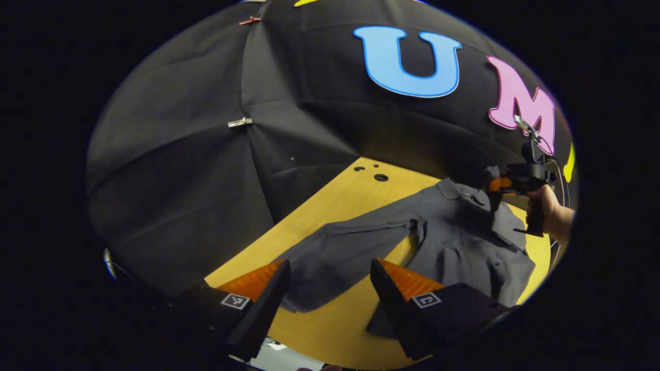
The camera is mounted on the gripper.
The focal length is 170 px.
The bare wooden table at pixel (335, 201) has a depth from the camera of 47.9 centimetres.
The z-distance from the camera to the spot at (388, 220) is 36.9 centimetres.
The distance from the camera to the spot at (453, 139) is 40.2 centimetres.
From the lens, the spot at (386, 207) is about 41.9 centimetres away.
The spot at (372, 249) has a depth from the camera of 30.2 centimetres.
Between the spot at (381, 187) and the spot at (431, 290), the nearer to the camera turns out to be the spot at (431, 290).
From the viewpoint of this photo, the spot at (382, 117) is 49.7 centimetres away.
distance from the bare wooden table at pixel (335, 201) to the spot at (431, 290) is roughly 40.8 centimetres
